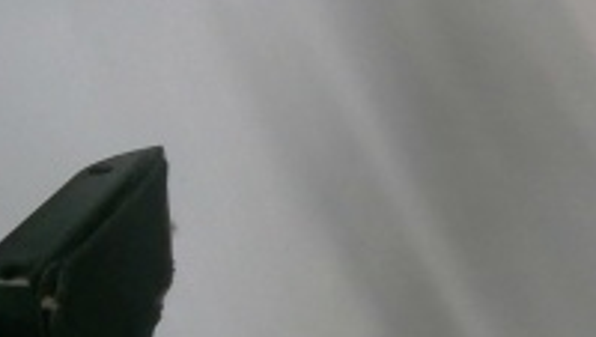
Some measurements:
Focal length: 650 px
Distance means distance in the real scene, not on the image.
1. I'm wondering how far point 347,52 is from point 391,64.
roughly 0.018 metres
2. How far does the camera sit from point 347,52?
I'd estimate 0.254 metres.
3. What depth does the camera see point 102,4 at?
0.255 metres, roughly.
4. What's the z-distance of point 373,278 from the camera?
It's 0.242 metres away.
